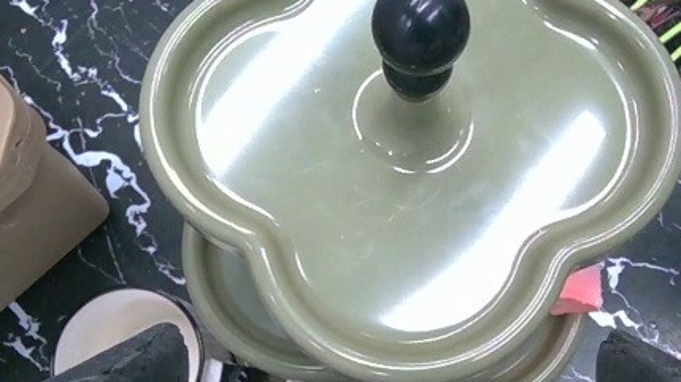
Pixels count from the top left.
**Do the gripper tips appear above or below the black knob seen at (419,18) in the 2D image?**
below

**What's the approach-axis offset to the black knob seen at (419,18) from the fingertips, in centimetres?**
9.4

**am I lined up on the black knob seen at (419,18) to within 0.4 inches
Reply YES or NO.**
NO

